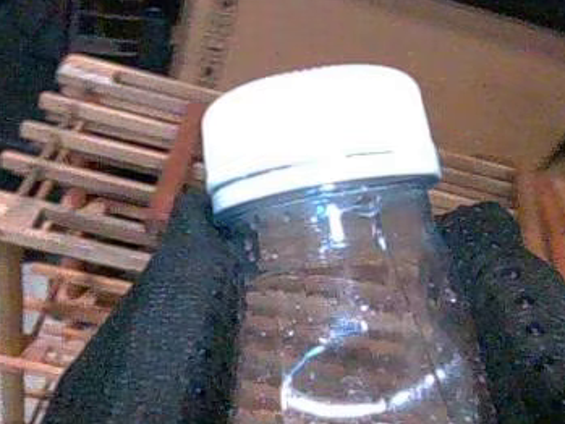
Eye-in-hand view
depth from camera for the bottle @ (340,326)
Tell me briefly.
Approximately 7.8 centimetres.
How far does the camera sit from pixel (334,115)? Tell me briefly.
Looks like 7.8 centimetres.
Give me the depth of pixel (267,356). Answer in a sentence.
I'd estimate 7.9 centimetres.
